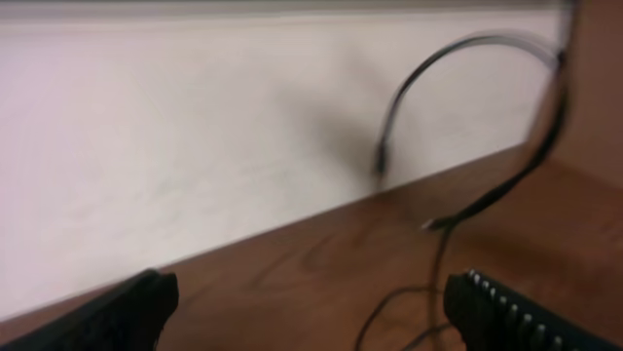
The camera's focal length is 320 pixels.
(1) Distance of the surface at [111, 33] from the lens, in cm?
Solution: about 34 centimetres
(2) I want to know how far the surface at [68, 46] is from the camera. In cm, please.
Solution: about 33 centimetres
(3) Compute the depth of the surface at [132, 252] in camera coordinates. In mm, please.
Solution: about 476 millimetres
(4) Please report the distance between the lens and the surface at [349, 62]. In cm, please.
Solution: about 50 centimetres
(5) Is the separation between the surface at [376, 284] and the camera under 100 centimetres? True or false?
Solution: true
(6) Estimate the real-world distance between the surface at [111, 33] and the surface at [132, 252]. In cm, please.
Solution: about 31 centimetres
